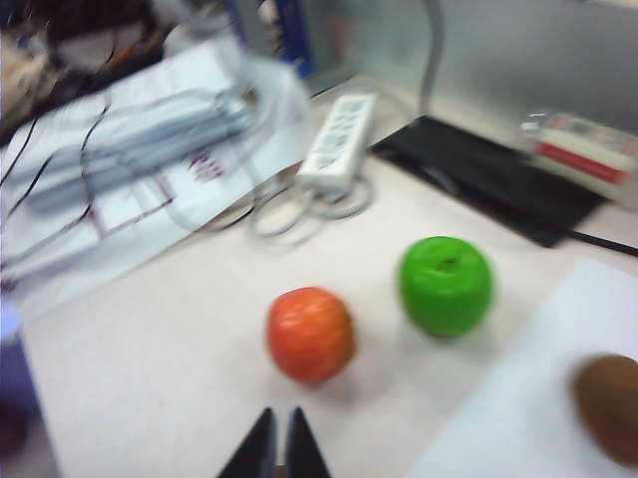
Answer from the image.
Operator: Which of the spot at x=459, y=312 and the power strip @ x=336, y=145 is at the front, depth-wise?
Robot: The spot at x=459, y=312.
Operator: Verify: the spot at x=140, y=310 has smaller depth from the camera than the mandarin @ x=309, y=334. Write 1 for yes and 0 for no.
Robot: 0
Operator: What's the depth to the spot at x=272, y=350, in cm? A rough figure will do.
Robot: Roughly 34 cm.
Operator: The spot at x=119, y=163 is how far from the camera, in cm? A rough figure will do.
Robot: Roughly 58 cm.
